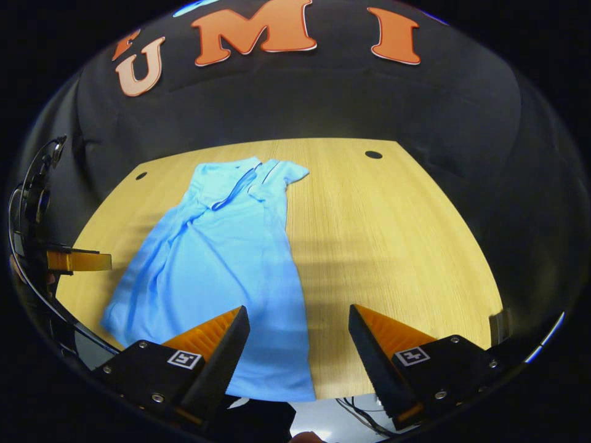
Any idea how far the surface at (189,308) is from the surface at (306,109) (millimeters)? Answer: Approximately 634 millimeters
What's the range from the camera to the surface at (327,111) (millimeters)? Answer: Approximately 517 millimeters
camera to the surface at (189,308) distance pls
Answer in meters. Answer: Approximately 0.230 meters
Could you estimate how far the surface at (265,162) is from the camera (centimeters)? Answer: Approximately 51.5 centimeters
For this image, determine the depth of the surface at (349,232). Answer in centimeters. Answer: Approximately 32.1 centimeters
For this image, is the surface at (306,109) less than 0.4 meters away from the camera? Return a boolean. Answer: False
